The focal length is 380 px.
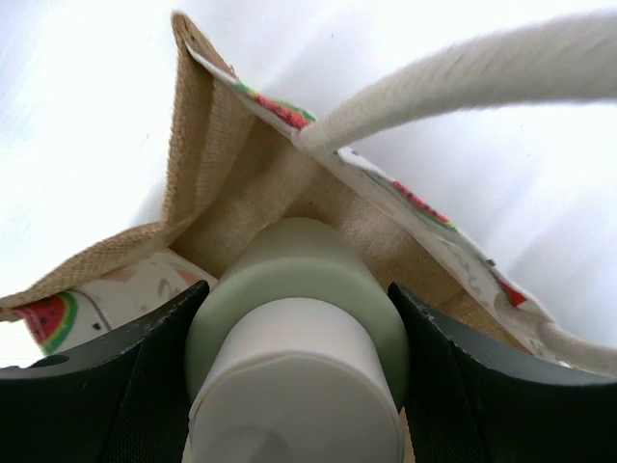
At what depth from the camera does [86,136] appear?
272 millimetres

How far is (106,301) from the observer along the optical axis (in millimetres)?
167

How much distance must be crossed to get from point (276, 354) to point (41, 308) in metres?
0.109

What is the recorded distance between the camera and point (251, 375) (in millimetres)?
76

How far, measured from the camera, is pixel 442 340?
9.0cm

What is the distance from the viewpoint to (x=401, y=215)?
0.213 meters

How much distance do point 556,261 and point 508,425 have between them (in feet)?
0.905

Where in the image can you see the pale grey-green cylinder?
(299, 253)

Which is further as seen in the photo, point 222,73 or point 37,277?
point 37,277

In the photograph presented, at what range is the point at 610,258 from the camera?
0.288m

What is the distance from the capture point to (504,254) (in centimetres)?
28.7

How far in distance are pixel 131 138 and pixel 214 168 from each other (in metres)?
0.134

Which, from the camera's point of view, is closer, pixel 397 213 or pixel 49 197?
pixel 397 213

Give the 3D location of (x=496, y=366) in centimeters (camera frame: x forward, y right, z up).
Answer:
(7.1, 3.6, -2.5)

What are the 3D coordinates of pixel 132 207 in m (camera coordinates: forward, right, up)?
(0.279, -0.131, 0.020)

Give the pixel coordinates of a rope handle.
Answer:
(463, 87)

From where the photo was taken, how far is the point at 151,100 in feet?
0.883

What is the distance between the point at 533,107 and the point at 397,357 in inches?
9.84

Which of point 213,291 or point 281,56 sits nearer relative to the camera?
point 213,291
